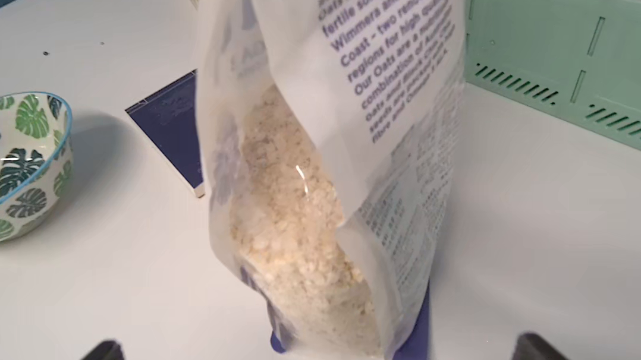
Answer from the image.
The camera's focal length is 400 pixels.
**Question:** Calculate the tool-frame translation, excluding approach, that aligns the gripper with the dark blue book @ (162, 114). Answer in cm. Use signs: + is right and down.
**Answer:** -13.2, 6.4

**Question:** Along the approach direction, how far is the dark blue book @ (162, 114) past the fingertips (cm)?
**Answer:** 25.7

